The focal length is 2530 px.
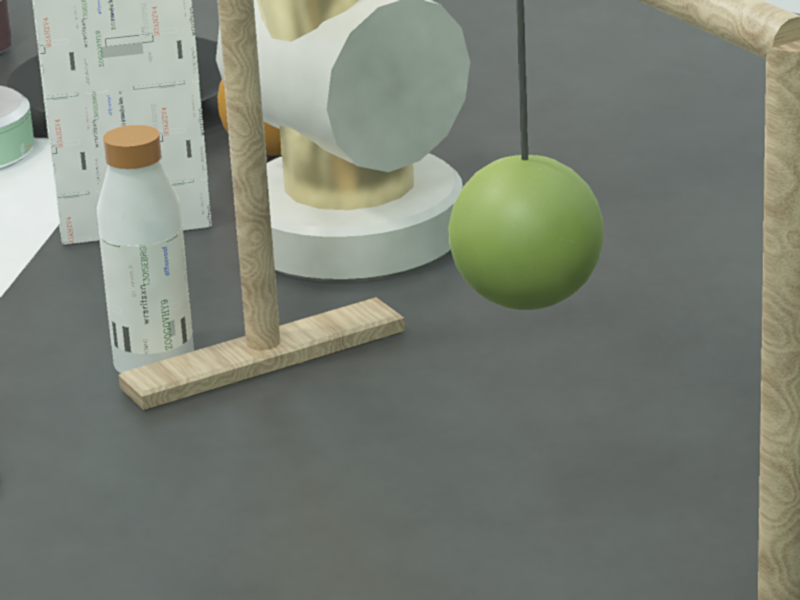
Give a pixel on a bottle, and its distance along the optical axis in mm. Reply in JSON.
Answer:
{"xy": [142, 252], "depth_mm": 1342}

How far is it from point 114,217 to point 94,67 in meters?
0.18

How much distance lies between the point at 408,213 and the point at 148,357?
19.2cm

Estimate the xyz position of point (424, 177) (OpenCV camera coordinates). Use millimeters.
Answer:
(15, -73, 1516)

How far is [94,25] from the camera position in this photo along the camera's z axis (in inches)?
58.29

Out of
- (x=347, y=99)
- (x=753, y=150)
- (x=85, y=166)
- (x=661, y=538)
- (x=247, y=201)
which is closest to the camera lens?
(x=661, y=538)

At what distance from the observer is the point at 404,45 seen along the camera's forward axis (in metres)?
1.43

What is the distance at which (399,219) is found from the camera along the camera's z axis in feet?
4.80

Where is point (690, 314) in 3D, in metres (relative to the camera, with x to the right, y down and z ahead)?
(0.162, 0.008, 1.413)

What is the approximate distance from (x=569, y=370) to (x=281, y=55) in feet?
0.82

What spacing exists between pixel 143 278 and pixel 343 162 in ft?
0.56

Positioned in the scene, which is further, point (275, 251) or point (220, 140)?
point (220, 140)

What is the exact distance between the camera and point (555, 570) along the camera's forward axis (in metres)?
1.18

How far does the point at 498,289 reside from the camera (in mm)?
1070

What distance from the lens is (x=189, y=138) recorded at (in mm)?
1521

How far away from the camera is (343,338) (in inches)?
54.63

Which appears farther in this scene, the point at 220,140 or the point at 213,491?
the point at 220,140

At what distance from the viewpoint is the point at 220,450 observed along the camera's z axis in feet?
4.26
